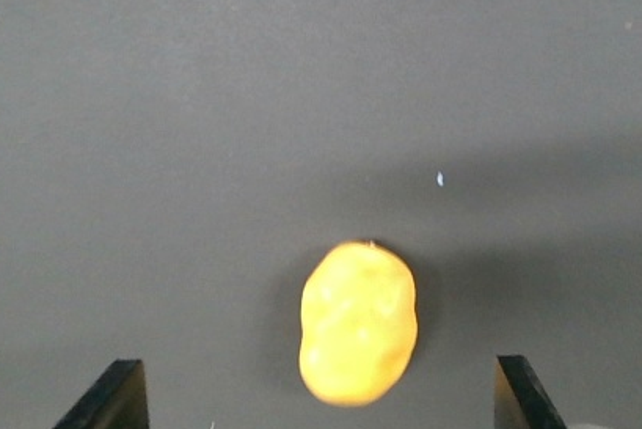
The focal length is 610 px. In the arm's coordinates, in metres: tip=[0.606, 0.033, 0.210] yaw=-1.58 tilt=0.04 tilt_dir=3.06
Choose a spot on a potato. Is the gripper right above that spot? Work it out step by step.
Potato: at (357, 324)
Going straight down, the gripper lands at: (345, 227)
Error right in the image ≈ 0.006 m
Error up in the image ≈ -0.044 m
Image right, in the arm's axes = (cos(yaw), sin(yaw)) = (cos(-1.58), sin(-1.58)) = (-0.009, -1.000)
Image up, in the arm's axes = (-sin(yaw), cos(yaw)) = (1.000, -0.009)
Move = error right · image right + error up · image up = 0.006 · (-0.009, -1.000) + (-0.044) · (1.000, -0.009) = (-0.044, -0.006) m
Target = tip + move = (0.606, 0.033) + (-0.044, -0.006) = (0.562, 0.027) m
Length of the move = √((-0.044)² + (-0.006)²) = 0.044 m
Lined up (within 0.02 m)? 0.044 ≥ 0.02, so no
